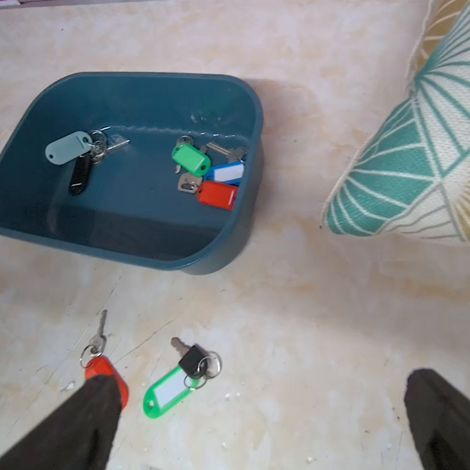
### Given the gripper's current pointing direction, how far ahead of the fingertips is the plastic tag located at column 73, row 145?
274 mm in the pointing direction.

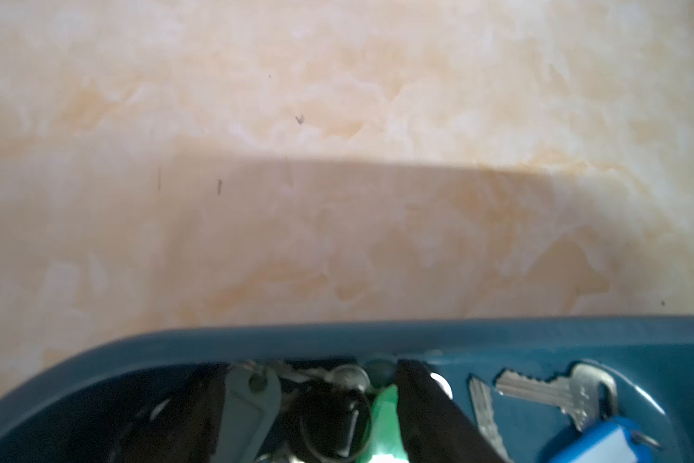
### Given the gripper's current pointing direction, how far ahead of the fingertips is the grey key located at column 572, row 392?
18 mm in the pointing direction.

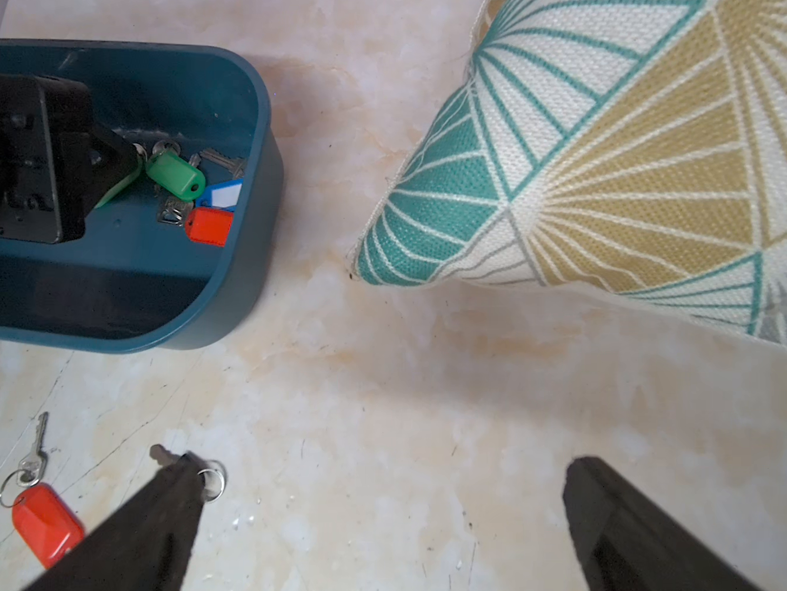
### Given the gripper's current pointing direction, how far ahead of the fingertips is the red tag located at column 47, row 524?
68 mm in the pointing direction.

